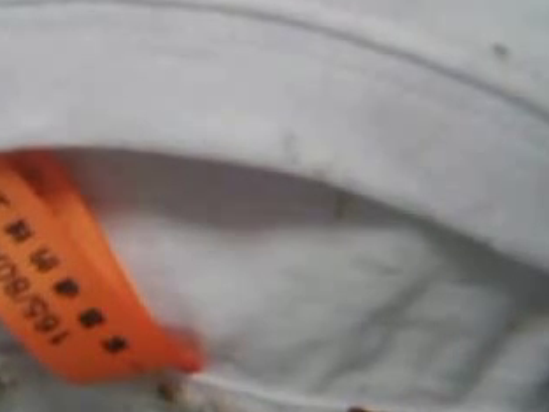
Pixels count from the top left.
**Question:** Find an orange tag and give the pixel.
**Answer:** x=37, y=265

**Question:** How far from the camera would you say the point at x=256, y=106 is?
**Answer:** Roughly 10.1cm

**Question:** what is distance of the point at x=304, y=167 to the camera
**Answer:** Roughly 10.0cm

